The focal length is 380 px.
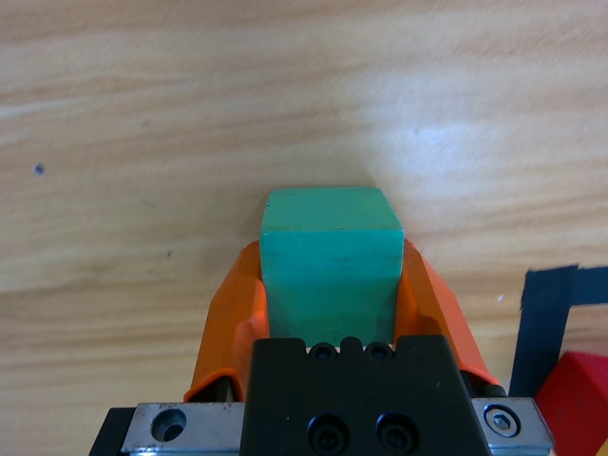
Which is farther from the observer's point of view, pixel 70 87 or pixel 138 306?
pixel 138 306

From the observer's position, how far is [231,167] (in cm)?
14.0

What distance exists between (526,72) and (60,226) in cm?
18.5

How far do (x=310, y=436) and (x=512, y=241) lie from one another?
122mm

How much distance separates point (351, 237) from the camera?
108 millimetres

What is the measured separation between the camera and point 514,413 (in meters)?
0.072

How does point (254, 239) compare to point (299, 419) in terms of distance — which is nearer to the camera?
point (299, 419)

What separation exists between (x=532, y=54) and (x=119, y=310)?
0.193 meters

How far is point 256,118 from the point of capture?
131 mm

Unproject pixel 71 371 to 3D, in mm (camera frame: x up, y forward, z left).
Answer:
(-74, 194, 121)

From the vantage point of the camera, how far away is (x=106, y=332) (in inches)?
7.09

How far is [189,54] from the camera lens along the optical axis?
12.3 centimetres

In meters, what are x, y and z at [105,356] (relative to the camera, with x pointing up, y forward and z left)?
(-0.064, 0.188, 0.100)

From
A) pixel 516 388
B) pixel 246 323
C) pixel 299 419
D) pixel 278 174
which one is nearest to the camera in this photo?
pixel 299 419

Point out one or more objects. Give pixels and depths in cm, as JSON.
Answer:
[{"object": "cube", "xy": [329, 252], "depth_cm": 11.0}]

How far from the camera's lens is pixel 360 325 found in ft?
0.402

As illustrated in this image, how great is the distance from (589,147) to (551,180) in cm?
1.6

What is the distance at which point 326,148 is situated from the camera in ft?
0.443
